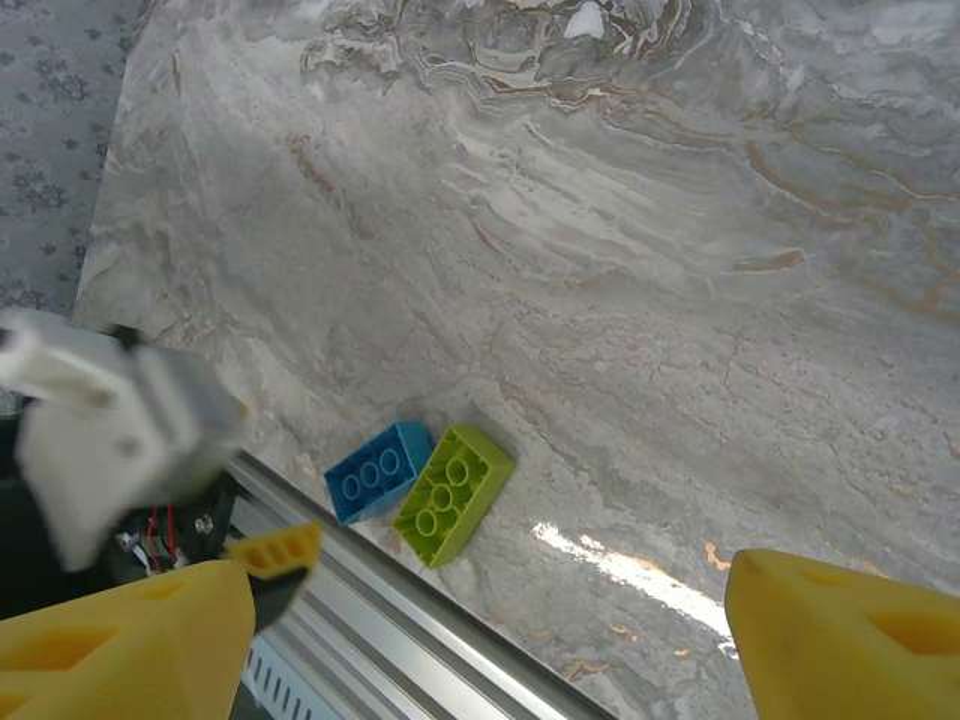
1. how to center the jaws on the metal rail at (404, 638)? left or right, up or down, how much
left 0.043 m and down 0.201 m
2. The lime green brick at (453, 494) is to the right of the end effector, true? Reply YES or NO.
NO
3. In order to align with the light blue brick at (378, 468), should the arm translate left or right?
left
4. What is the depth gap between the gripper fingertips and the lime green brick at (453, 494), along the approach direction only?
0.154 m
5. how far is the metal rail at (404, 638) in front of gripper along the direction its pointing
0.154 m
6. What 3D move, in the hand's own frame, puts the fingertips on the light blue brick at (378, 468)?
left 0.054 m, down 0.109 m and forward 0.183 m
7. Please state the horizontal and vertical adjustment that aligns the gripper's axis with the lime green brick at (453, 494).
left 0.014 m and down 0.103 m
